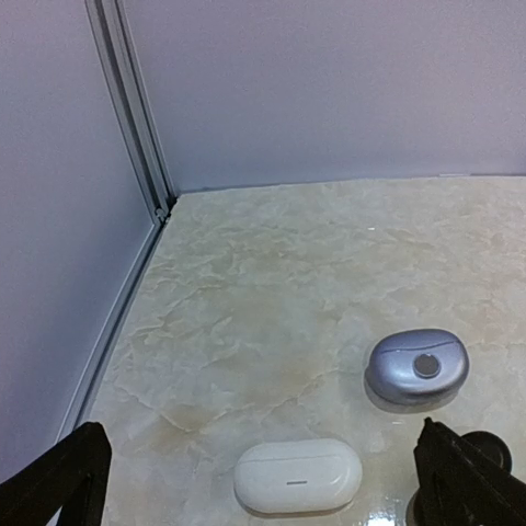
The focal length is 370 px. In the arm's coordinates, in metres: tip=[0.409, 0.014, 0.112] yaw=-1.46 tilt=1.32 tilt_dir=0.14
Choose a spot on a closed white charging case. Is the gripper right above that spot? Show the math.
Closed white charging case: pixel (297, 477)
Going straight down, the gripper lands at: (290, 517)
Offset right in the image: about 0.005 m
Offset up in the image: about 0.020 m
Image right, in the arm's axes = (cos(yaw), sin(yaw)) = (cos(-1.46), sin(-1.46)) = (0.111, -0.994)
Image up, in the arm's axes = (-sin(yaw), cos(yaw)) = (0.994, 0.111)
Move = offset right * image right + offset up * image up = 0.005 * (0.111, -0.994) + 0.020 * (0.994, 0.111) = (0.020, -0.003) m
New position = tip + move = (0.409, 0.014) + (0.020, -0.003) = (0.429, 0.011) m
Length of the move = sqrt(0.020^2 + (-0.003)^2) = 0.02022 m
Lined up (within 0.02 m)? 0.02022 >= 0.02, so no
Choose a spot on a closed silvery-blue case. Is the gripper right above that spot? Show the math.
Closed silvery-blue case: pixel (419, 367)
Going straight down, the gripper lands at: (290, 517)
Offset right in the image: about 0.080 m
Offset up in the image: about 0.073 m
Image right, in the arm's axes = (cos(yaw), sin(yaw)) = (cos(-1.46), sin(-1.46)) = (0.111, -0.994)
Image up, in the arm's axes = (-sin(yaw), cos(yaw)) = (0.994, 0.111)
Move = offset right * image right + offset up * image up = 0.080 * (0.111, -0.994) + 0.073 * (0.994, 0.111) = (0.081, -0.071) m
New position = tip + move = (0.409, 0.014) + (0.081, -0.071) = (0.490, -0.057) m
Length of the move = sqrt(0.081^2 + (-0.071)^2) = 0.108 m
Lined up (within 0.02 m)? 0.108 >= 0.02, so no
